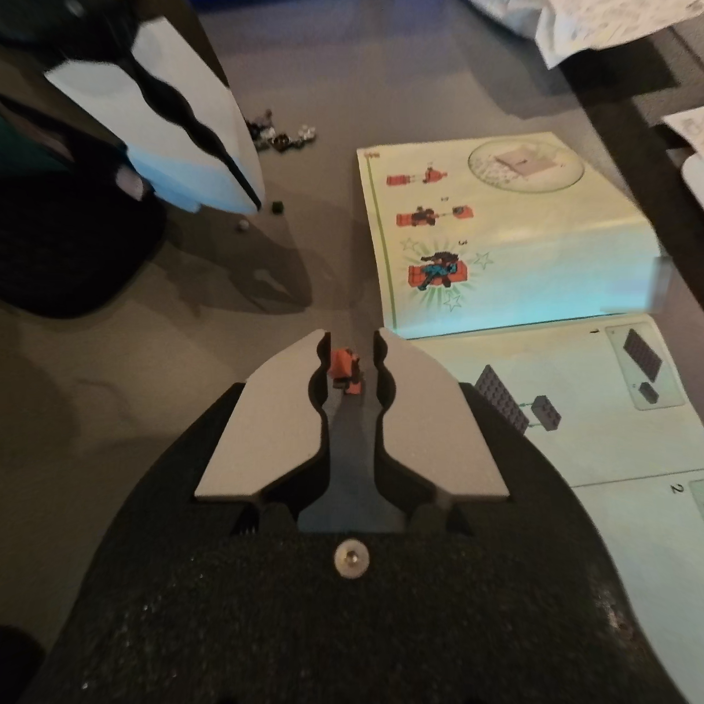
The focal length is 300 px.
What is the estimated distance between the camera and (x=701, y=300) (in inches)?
8.11

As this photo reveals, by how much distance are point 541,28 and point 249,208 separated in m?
0.328

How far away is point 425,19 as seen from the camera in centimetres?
33.1

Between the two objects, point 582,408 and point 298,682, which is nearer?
point 298,682

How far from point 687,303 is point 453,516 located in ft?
0.866

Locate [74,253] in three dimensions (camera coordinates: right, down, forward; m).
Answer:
(-0.203, -0.072, 0.217)

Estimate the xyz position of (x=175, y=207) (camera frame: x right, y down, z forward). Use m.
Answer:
(-0.149, -0.122, 0.250)

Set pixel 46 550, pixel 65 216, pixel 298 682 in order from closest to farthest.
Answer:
pixel 298 682 < pixel 46 550 < pixel 65 216

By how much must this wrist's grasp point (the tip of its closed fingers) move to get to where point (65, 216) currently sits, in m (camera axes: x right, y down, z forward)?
(-0.221, -0.096, 0.084)

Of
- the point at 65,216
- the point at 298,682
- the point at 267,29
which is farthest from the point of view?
the point at 267,29

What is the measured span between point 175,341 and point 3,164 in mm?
184

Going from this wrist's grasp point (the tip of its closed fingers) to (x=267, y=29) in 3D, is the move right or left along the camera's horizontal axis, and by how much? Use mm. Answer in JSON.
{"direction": "left", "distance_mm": 96}

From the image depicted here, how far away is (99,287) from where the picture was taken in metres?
0.215

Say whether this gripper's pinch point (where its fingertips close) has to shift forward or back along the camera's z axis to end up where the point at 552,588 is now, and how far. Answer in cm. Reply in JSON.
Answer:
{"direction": "back", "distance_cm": 9.5}

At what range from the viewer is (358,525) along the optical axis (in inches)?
6.51

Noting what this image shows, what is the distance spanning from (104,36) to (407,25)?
340 millimetres

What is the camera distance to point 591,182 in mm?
217

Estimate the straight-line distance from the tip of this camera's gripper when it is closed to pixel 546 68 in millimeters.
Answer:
370

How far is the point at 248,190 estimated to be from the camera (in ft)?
0.486

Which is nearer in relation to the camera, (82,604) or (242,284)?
(82,604)

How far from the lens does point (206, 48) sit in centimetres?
14.5

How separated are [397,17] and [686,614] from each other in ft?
1.821

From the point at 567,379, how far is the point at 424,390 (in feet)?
0.482

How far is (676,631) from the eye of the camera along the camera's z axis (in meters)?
0.144

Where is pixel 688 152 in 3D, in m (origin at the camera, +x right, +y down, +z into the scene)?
(0.288, -0.170, 0.252)

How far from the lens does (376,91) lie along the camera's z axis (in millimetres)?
293

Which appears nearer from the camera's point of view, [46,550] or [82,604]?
[82,604]
